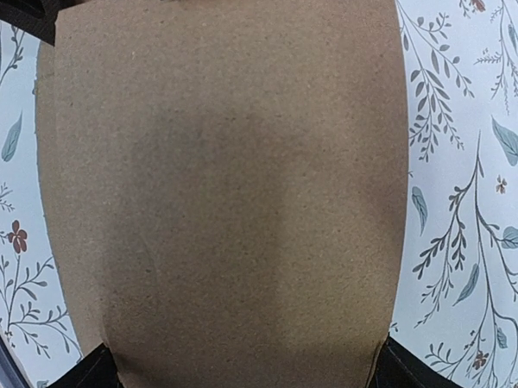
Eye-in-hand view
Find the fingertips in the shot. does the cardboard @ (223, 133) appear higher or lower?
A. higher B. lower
A
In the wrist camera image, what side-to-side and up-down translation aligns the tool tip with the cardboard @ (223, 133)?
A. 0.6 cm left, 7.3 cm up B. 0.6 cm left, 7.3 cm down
A
